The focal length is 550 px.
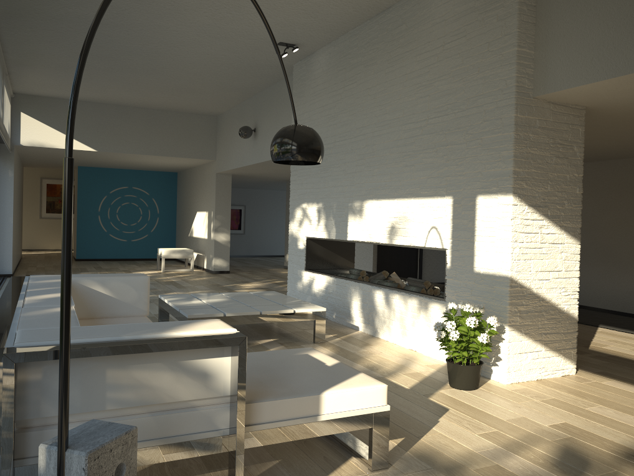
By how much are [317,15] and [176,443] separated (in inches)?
173

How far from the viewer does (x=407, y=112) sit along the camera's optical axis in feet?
15.7

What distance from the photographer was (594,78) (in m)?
3.34

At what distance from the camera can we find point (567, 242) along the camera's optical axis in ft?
13.0

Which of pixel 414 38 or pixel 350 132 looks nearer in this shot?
pixel 414 38

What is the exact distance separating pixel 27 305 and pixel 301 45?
462 cm

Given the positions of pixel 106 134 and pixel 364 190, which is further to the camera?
pixel 106 134

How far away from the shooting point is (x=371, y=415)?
7.74ft

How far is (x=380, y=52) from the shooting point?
518 cm

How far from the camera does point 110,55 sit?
6814 mm

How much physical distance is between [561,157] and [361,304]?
7.67 ft

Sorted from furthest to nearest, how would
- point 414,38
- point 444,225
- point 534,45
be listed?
point 414,38 > point 444,225 > point 534,45

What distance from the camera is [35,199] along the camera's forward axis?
15.8m

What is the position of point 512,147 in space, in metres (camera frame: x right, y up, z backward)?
(1.31, 0.61, -3.70)

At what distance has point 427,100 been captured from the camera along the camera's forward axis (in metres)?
4.53

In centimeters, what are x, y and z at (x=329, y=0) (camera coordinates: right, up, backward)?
(11, 213, -492)

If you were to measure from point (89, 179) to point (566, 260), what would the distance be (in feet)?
37.6

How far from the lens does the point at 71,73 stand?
7.74 meters

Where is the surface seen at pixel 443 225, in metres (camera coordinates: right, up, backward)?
(0.99, 0.10, -4.35)

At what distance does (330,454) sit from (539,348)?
6.60 feet

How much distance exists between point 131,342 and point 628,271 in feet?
21.8

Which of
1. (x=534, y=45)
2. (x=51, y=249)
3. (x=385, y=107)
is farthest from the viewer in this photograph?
(x=51, y=249)

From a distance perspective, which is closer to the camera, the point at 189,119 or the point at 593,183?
the point at 593,183
